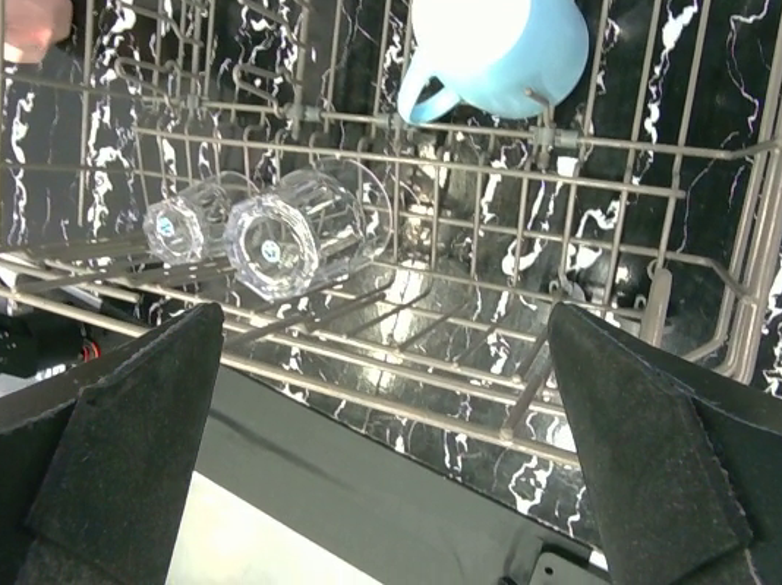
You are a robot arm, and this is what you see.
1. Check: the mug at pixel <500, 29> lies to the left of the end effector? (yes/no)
No
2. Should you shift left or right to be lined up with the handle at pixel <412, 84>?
right
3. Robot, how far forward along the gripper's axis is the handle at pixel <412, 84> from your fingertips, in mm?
185
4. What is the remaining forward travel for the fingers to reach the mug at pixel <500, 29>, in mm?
160
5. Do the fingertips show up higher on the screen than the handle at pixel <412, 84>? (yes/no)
No
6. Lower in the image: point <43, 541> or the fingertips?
Point <43, 541>
